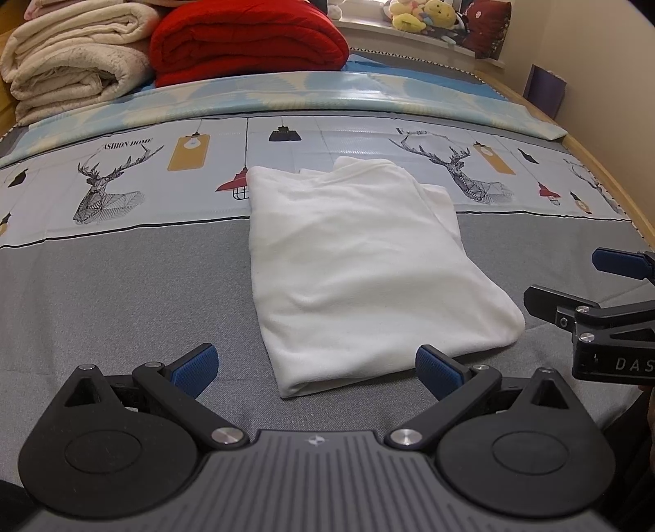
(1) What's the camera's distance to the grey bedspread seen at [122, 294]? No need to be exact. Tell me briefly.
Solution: Somewhere near 274 millimetres.
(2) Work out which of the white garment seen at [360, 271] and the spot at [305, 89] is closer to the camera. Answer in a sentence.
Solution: It looks like the white garment seen at [360, 271] is nearer.
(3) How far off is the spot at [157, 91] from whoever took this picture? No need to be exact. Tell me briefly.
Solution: 640 millimetres, roughly.
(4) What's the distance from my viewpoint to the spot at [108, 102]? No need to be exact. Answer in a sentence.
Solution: The camera is 601 millimetres from the spot at [108, 102].
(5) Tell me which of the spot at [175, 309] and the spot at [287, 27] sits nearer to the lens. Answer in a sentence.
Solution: The spot at [175, 309] is closest.
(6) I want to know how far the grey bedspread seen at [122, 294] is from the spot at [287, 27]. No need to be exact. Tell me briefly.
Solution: About 758 millimetres.
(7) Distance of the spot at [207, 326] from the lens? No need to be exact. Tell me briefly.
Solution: About 265 millimetres.
